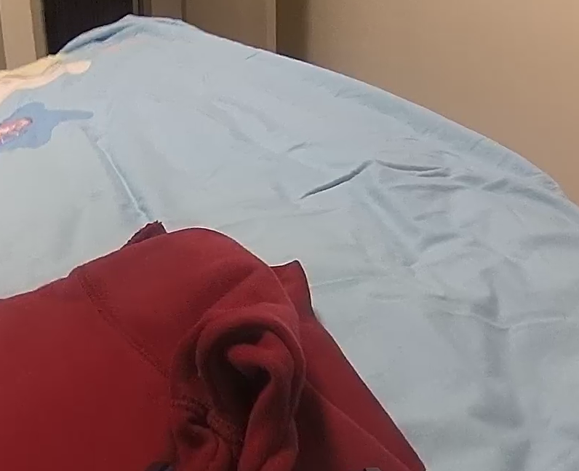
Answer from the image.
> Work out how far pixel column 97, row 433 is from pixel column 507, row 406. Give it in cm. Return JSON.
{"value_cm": 22.5}
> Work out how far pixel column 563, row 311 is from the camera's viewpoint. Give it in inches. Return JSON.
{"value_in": 14.0}
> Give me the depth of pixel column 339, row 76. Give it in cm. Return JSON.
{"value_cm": 81.2}
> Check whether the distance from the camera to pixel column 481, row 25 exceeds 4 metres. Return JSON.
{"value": false}
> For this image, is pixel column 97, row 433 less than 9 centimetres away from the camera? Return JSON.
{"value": false}
